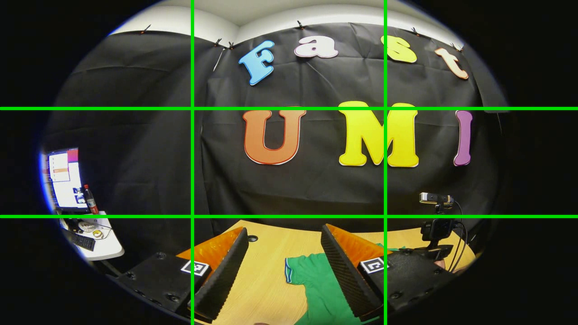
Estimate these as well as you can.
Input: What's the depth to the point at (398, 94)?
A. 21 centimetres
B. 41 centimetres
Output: B. 41 centimetres
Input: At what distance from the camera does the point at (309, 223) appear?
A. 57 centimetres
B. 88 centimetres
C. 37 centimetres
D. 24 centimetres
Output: A. 57 centimetres
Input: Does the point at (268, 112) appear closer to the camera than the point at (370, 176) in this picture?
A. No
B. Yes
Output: A. No
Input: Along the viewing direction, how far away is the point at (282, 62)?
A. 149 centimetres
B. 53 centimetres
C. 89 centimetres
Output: B. 53 centimetres
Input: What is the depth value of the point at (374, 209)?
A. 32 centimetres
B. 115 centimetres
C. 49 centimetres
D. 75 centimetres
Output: C. 49 centimetres
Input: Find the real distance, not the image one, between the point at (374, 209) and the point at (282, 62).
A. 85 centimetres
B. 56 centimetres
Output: A. 85 centimetres
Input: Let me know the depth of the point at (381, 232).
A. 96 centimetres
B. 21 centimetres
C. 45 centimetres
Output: C. 45 centimetres
